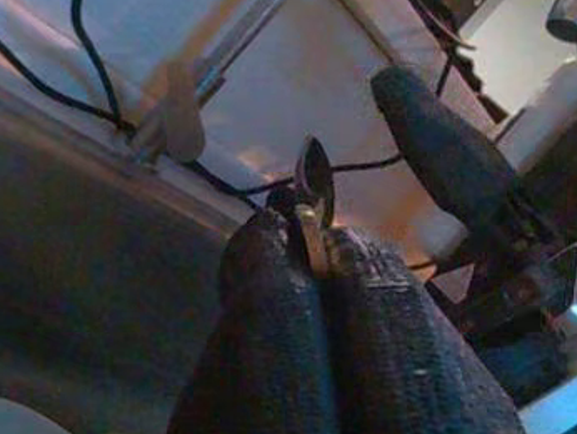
Does point (132, 152) lie beyond 0.8 m of the camera? Write 1 for yes and 0 for no.
=> 0
Does point (117, 50) lie beyond 1 m of the camera? Write 1 for yes and 0 for no.
=> 0
Does point (554, 297) lie beyond 0.3 m of the camera? Write 1 for yes and 0 for no.
=> 0
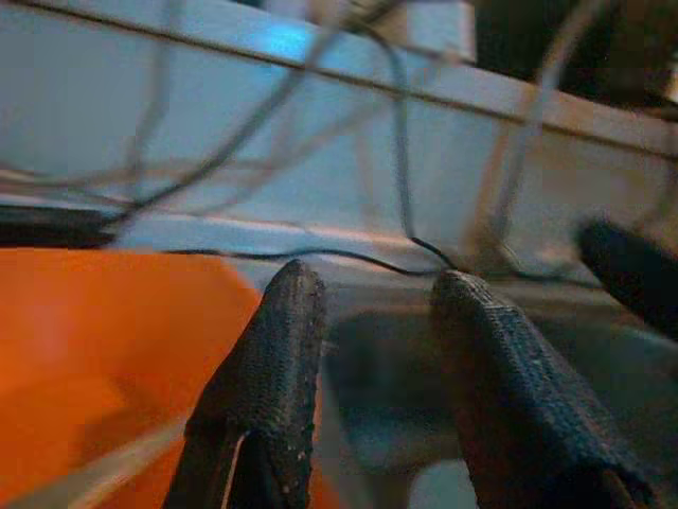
Does point (221, 386) lie beyond 0.04 m of the camera? Write 1 for yes and 0 for no.
=> 1
Does point (551, 374) lie beyond 0.04 m of the camera? Write 1 for yes and 0 for no.
=> 1
Does point (149, 18) lie beyond 0.8 m of the camera? Write 1 for yes and 0 for no.
=> 0
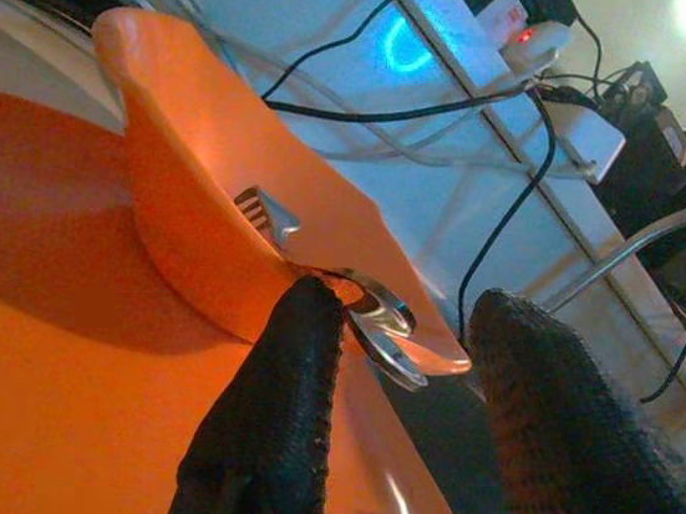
Does point (552, 232) lie beyond 0.8 m of the camera? Write 1 for yes and 0 for no.
=> 0
Does point (61, 285) lie beyond 0.31 m of the camera? Write 1 for yes and 0 for no.
=> 0
Does point (18, 265) lie beyond 0.06 m of the camera? Write 1 for yes and 0 for no.
=> 1
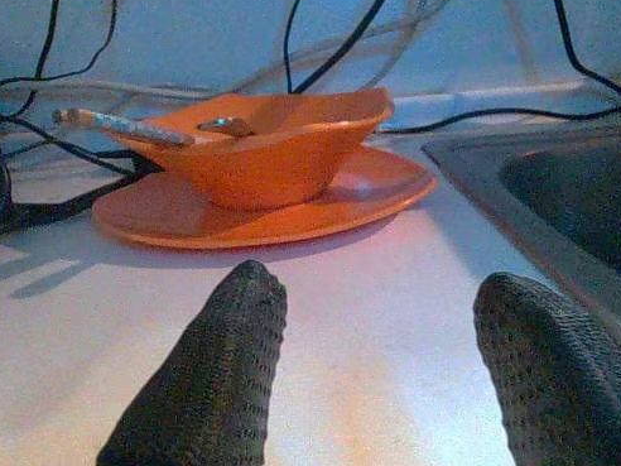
Does point (388, 393) lie beyond 0.3 m of the camera? Write 1 for yes and 0 for no.
=> 0
Does point (75, 215) lie beyond 0.99 m of the camera? Write 1 for yes and 0 for no.
=> 0
Does point (490, 181) lie beyond 0.8 m of the camera? Write 1 for yes and 0 for no.
=> 0
